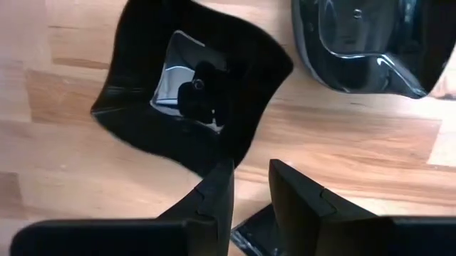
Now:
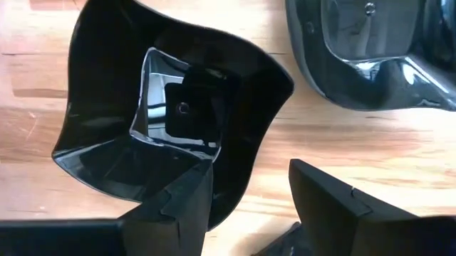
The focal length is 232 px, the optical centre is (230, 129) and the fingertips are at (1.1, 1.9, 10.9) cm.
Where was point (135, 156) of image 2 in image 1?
[153, 122]
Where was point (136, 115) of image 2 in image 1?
[157, 88]
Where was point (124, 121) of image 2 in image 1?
[147, 92]
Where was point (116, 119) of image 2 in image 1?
[142, 89]
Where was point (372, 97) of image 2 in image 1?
[355, 84]
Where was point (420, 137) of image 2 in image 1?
[392, 123]
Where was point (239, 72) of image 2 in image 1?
[248, 55]
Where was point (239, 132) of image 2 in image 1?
[243, 110]
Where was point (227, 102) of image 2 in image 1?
[236, 82]
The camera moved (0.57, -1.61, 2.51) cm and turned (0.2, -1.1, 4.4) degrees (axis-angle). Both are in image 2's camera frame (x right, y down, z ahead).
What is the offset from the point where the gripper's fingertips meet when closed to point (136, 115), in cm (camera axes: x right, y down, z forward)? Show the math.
Same point in image 1: (157, 88)
Lens distortion: small
Corrected for the turn = (157, 88) rotated by (-0.2, 1.1, -4.4) degrees = (159, 95)
Shift in x = 159 - 136 = 23 px
Pixels from centre = 159 - 230 = -71 px
Depth = (focal length · move right - pixels from centre · move ahead) / shift = (232 · 0.57 - (-71) · 2.51) / 23 = (132.24 - (-178.21)) / 23 = 310.45 / 23 = 13.5 cm
Right of the camera = (x - centre x) · depth / focal length = (136 - 230) · 13.5 / 232 = -5.5 cm
Down from the camera = (y - centre y) · depth / focal length = (115 - 129) · 13.5 / 232 = -0.8 cm
Offset = (right, down, depth) - fingertips = (-5.5, -0.8, 13.5) - (1.1, 1.9, 10.9) = (-6.6, -2.7, 2.6) cm
Would the fingertips close on that exact spot? no
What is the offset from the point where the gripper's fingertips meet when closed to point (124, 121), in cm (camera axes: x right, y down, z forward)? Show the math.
Same point in image 1: (147, 92)
Lens distortion: small
Corrected for the turn = (147, 92) rotated by (-0.2, 1.1, -4.4) degrees = (149, 99)
Shift in x = 149 - 124 = 25 px
Pixels from centre = 149 - 230 = -81 px
Depth = (focal length · move right - pixels from centre · move ahead) / shift = (232 · 0.57 - (-81) · 2.51) / 25 = (132.24 - (-203.31)) / 25 = 335.55 / 25 = 13.4 cm
Right of the camera = (x - centre x) · depth / focal length = (124 - 230) · 13.4 / 232 = -6.1 cm
Down from the camera = (y - centre y) · depth / focal length = (121 - 129) · 13.4 / 232 = -0.5 cm
Offset = (right, down, depth) - fingertips = (-6.1, -0.5, 13.4) - (1.1, 1.9, 10.9) = (-7.2, -2.4, 2.5) cm
Would the fingertips close on that exact spot? no
